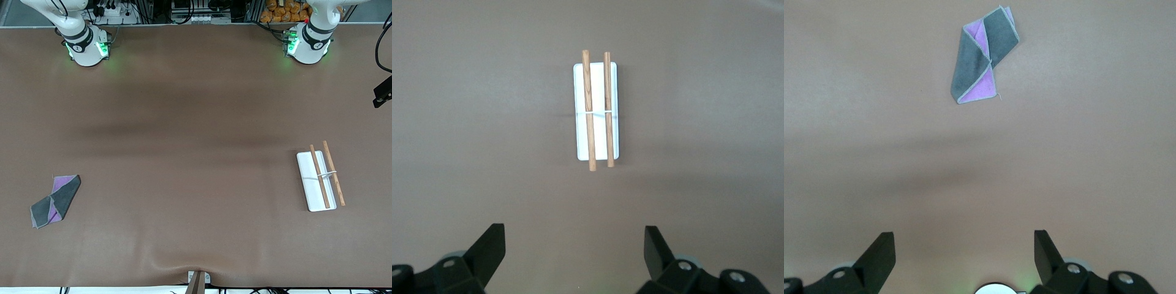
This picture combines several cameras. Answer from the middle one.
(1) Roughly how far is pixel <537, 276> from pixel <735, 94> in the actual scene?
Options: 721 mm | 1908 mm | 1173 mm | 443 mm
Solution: 721 mm
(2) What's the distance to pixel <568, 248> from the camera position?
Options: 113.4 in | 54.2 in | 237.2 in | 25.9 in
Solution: 25.9 in
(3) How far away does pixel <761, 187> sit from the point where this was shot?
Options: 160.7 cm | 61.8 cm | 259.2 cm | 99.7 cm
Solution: 61.8 cm
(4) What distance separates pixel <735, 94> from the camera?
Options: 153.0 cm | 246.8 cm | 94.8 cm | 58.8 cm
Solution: 58.8 cm
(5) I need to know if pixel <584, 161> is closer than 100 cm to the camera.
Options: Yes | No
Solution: Yes
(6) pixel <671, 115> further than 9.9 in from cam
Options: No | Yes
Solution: Yes
